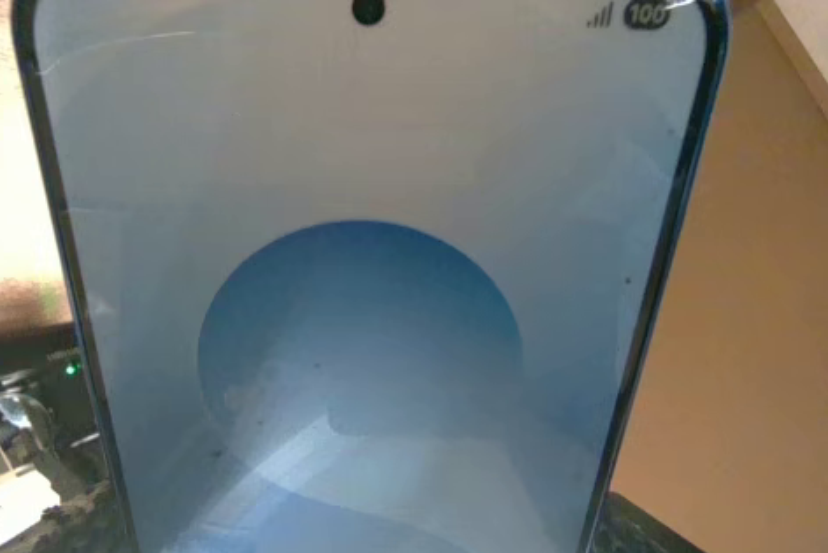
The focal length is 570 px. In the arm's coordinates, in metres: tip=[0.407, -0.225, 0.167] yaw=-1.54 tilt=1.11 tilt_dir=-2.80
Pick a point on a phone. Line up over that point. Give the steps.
Phone: at (371, 181)
Where the gripper would land: (363, 519)
Gap right in the picture ≈ 0.025 m
Gap up in the picture ≈ 0.033 m
Picture right, in the arm's axes = (cos(yaw), sin(yaw)) = (cos(-1.54), sin(-1.54)) = (0.031, -1.000)
Picture up, in the arm's axes = (-sin(yaw), cos(yaw)) = (1.000, 0.031)
Move = gap right × picture right + gap up × picture up = 0.025 × (0.031, -1.000) + 0.033 × (1.000, 0.031) = (0.034, -0.024) m
Goal = tip + move = (0.407, -0.225) + (0.034, -0.024) = (0.441, -0.249) m
Length of the move = √(0.034² + (-0.024)²) = 0.042 m
Already lined up (within 0.02 m)? 0.042 ≥ 0.02, so no
